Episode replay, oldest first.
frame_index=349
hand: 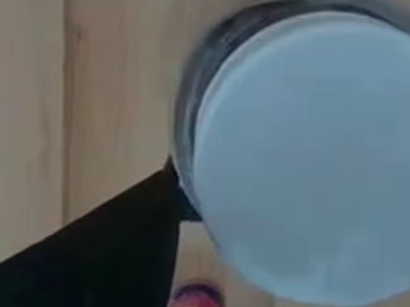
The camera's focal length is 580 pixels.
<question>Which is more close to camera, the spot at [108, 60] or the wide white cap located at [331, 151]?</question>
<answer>the wide white cap located at [331, 151]</answer>
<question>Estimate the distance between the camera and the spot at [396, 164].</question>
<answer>approximately 9.3 centimeters</answer>
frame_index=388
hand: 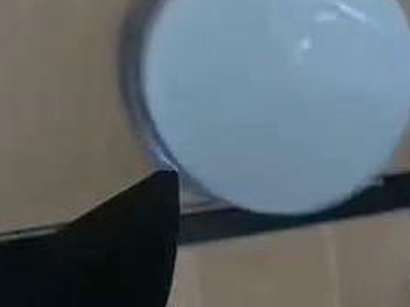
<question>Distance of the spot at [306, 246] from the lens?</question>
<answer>approximately 39.8 centimeters</answer>
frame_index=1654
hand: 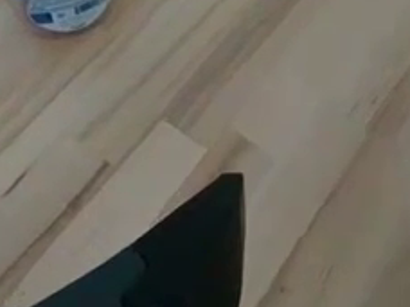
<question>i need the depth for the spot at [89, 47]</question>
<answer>approximately 46.3 centimeters</answer>
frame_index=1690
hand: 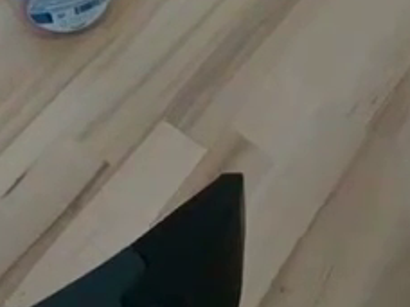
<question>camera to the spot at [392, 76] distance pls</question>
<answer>approximately 47.7 centimeters</answer>
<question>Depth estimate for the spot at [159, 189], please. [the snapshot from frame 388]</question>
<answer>approximately 9.8 centimeters</answer>
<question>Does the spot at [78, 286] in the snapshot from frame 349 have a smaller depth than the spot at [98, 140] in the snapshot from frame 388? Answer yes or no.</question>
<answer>yes</answer>
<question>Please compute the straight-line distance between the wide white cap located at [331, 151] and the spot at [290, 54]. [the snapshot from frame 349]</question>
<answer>approximately 1.7 centimeters</answer>
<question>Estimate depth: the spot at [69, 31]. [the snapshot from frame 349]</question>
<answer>approximately 35.6 centimeters</answer>
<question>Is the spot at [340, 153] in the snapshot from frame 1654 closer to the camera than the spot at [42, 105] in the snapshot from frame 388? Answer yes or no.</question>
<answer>no</answer>
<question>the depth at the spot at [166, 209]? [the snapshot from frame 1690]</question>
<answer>approximately 43.1 centimeters</answer>
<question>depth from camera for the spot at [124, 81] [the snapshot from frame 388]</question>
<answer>approximately 21.8 centimeters</answer>
